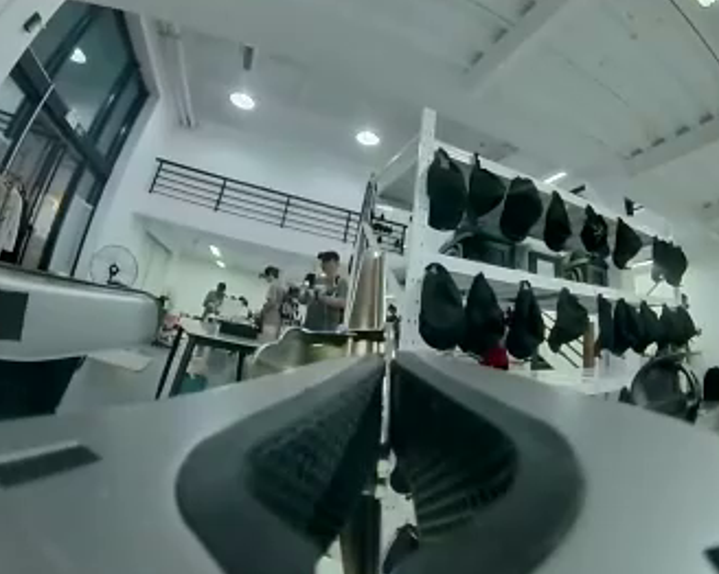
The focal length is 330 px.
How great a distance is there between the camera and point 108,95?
14.205 feet

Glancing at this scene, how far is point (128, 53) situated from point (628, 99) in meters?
7.214

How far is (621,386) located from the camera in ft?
4.316

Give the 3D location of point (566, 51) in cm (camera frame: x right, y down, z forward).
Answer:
(132.8, -141.4, 148.8)

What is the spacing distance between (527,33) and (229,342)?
2.412 m

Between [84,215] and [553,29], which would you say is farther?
[84,215]

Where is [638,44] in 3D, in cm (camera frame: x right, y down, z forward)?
(176.0, -137.8, 125.9)

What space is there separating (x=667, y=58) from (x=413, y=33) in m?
1.756

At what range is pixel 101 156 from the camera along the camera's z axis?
4859 mm

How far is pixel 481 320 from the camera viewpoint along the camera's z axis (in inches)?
39.88

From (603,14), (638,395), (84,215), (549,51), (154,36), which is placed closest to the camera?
(638,395)

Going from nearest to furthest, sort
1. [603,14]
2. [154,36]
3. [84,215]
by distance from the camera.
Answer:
[603,14]
[154,36]
[84,215]

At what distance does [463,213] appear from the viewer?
1.086 meters

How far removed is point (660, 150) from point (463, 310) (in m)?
2.914

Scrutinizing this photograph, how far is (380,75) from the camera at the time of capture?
181.2 cm

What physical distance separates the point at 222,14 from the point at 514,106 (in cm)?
217.0

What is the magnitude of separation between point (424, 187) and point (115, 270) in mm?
6312

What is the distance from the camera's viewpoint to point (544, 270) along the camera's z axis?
1464 millimetres

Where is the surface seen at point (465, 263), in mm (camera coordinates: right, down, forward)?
(352, -67, 1075)

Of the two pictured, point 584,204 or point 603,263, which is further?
point 603,263

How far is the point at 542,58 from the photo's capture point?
5.238ft

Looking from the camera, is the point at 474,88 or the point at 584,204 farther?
the point at 474,88

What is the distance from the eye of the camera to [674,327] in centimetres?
148.5
